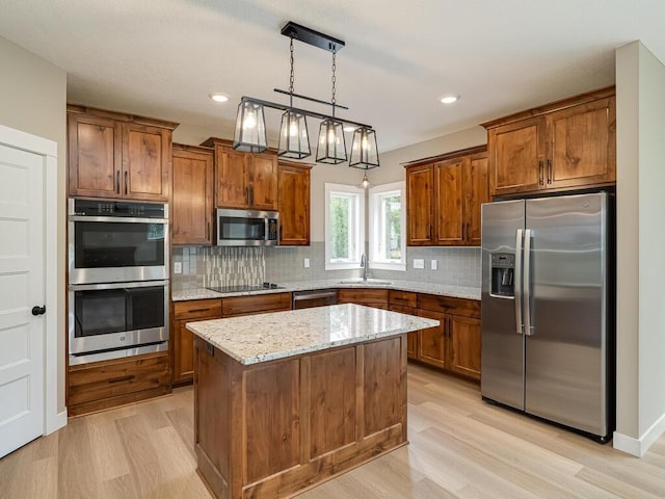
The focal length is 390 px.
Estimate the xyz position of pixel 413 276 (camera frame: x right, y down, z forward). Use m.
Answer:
(1.08, 0.35, 5.19)

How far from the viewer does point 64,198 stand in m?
3.05

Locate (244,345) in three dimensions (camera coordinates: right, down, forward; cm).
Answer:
(-45, 49, 197)

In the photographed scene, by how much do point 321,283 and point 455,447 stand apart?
258 centimetres

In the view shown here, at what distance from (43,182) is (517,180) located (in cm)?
377

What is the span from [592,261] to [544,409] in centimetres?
122

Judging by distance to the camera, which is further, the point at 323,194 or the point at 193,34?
the point at 323,194

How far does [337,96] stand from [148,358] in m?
2.94

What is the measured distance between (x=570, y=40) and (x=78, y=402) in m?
4.54

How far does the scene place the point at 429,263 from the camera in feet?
16.4

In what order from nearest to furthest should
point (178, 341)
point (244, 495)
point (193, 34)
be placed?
1. point (244, 495)
2. point (193, 34)
3. point (178, 341)

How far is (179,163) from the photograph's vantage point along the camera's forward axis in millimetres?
3936

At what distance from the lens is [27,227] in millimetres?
2766

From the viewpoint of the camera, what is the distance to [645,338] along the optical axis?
8.80 ft

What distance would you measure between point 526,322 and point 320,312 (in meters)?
1.66

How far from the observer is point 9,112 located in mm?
2621

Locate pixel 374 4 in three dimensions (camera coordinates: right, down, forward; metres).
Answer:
(0.23, -1.36, 2.16)

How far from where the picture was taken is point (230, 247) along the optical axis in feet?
15.1

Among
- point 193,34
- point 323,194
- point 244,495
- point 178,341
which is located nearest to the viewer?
point 244,495

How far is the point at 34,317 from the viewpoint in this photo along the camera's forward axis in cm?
282

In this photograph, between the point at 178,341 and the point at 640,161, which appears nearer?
the point at 640,161

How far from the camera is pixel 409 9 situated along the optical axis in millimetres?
2217
